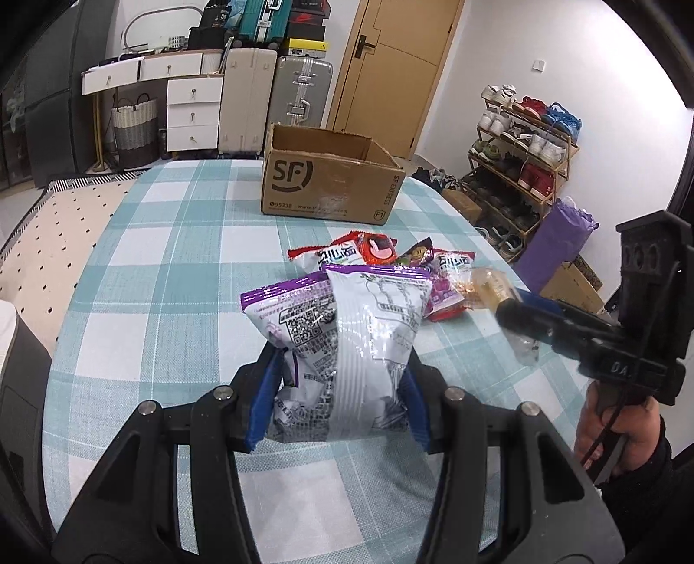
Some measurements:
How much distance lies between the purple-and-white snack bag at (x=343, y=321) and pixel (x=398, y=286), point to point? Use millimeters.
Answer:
29 mm
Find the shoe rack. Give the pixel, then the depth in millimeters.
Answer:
(x=521, y=148), 1489 mm
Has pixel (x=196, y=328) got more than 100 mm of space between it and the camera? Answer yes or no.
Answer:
Yes
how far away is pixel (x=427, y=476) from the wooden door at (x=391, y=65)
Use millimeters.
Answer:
3093 mm
